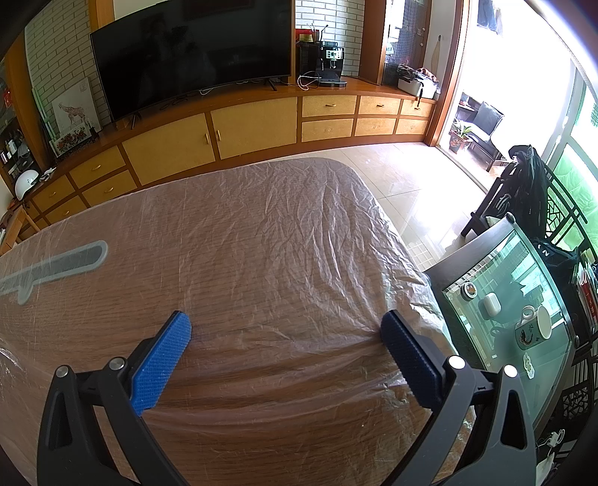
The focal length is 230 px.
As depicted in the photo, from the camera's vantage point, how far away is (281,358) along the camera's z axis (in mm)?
111

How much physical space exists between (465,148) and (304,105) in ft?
6.29

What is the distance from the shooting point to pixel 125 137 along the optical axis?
1.00 meters

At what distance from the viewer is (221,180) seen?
0.19 metres

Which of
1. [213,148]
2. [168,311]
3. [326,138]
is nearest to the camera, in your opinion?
[168,311]

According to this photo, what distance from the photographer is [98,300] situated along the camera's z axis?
12.4 cm

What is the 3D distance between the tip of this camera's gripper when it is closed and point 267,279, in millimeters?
26

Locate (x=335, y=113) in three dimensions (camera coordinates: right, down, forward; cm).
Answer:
(34.0, -100.0, 141.0)

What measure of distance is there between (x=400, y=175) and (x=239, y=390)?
1741 mm

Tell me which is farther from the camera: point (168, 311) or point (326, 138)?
point (326, 138)

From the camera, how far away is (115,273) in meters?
0.14

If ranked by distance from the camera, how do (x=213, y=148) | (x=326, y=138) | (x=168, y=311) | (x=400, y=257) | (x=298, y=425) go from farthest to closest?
(x=326, y=138) > (x=213, y=148) > (x=400, y=257) > (x=168, y=311) > (x=298, y=425)

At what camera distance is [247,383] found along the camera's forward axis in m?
0.10

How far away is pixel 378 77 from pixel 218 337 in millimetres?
2207

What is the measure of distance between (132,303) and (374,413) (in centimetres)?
15.8

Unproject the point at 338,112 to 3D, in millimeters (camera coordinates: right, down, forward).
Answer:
(359, -1007, 1408)

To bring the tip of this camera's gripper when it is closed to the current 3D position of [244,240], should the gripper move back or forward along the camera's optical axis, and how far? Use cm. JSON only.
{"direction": "forward", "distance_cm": 2.5}

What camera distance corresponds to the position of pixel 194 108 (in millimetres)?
1085

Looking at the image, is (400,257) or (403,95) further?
(403,95)

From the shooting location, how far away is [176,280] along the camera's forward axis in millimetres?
136

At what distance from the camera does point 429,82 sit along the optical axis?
4.198 feet

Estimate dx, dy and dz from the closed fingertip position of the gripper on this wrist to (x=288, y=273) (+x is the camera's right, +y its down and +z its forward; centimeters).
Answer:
(-0.1, -2.4, 1.1)

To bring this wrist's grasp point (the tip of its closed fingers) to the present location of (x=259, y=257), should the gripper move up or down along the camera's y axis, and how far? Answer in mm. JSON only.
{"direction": "up", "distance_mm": 34}

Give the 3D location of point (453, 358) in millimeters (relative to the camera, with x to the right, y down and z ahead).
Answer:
(63, 40, 64)

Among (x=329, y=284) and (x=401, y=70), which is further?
(x=401, y=70)

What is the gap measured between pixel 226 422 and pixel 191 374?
0.104 ft

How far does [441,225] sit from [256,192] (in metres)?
1.42
